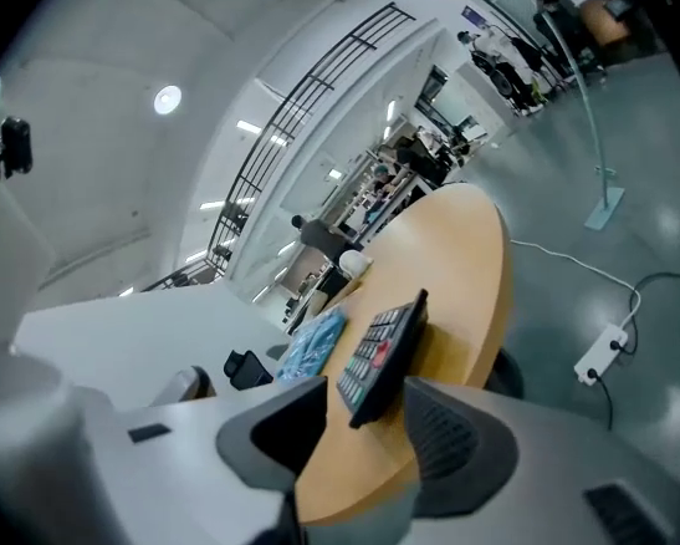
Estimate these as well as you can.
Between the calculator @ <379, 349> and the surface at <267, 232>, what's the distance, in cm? approx. 438.3cm
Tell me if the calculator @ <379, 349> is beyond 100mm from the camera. yep
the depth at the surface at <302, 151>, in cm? approx. 332.3cm
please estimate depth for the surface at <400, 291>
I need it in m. approx. 0.295m
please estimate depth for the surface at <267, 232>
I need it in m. approx. 4.110m
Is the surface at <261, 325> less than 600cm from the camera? yep
